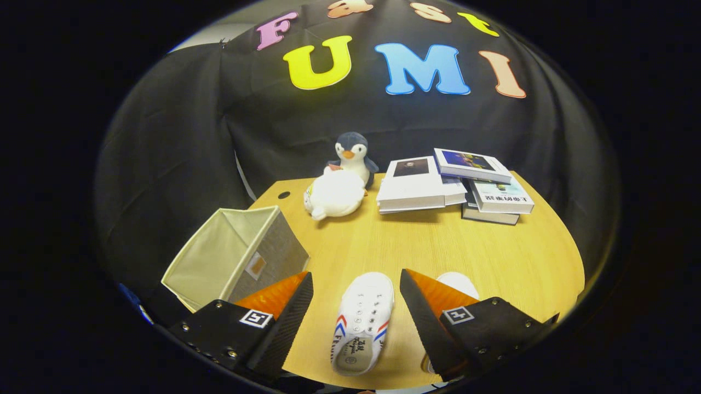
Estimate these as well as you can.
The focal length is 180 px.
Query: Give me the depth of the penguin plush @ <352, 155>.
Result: 20.4 in
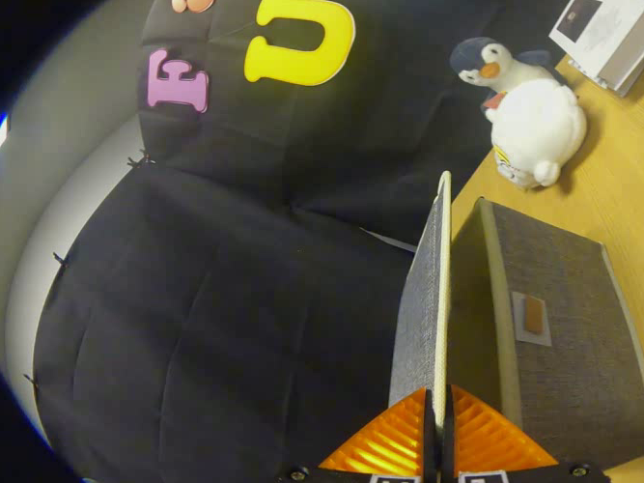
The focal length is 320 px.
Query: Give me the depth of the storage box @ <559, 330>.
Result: 6.3 in
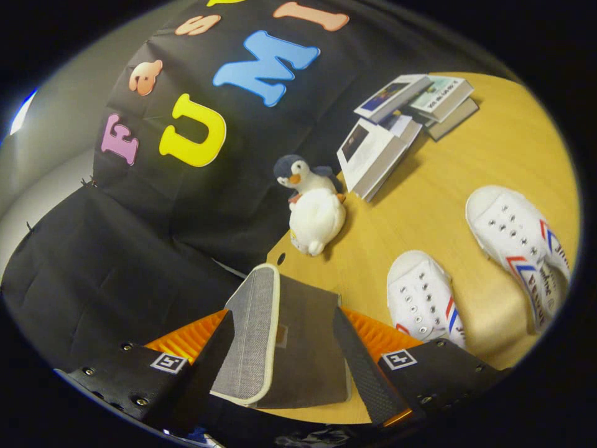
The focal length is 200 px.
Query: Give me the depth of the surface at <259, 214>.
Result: 35.7 in
